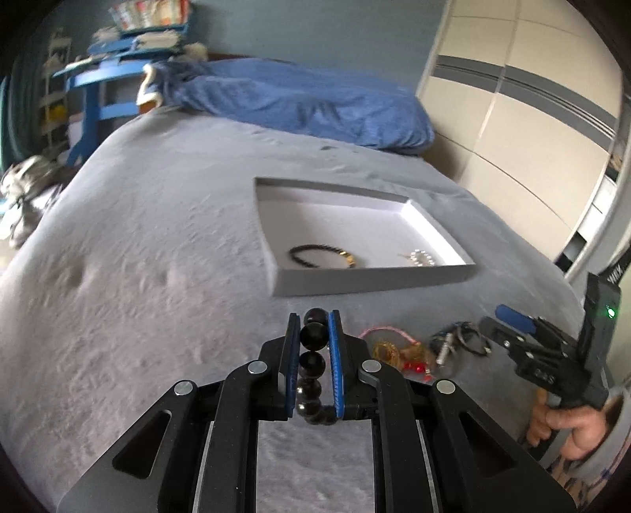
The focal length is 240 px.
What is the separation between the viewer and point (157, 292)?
0.597ft

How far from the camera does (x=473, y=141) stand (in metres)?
1.268

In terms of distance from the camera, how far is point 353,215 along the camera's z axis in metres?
0.381

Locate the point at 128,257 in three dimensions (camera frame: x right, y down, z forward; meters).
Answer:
(-0.193, -0.004, 0.197)

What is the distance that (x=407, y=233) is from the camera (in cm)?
38.5

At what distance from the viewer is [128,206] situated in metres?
0.252

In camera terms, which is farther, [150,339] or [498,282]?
[498,282]

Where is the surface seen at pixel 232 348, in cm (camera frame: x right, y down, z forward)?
(-6.2, 6.6, 16.7)

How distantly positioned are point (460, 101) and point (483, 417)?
2050 millimetres

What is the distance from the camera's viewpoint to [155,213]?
0.261 metres

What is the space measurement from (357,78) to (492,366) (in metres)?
1.389

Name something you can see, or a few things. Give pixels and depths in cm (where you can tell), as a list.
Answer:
- white tray (367,280): 23.6 cm
- black bead bracelet (312,357)
- cream wardrobe (525,118)

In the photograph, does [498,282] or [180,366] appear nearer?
[180,366]

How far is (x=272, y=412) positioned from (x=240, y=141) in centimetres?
65.8

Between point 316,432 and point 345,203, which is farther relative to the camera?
point 345,203

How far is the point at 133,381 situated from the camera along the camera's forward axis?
0.386 feet

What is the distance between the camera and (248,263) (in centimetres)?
24.3

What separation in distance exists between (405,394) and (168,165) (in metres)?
0.490
